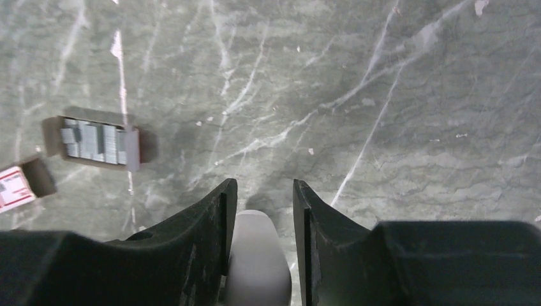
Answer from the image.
how far is the red-and-white box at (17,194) off the gripper centerline, left or right?
Answer:
Should be 9.6 inches left.
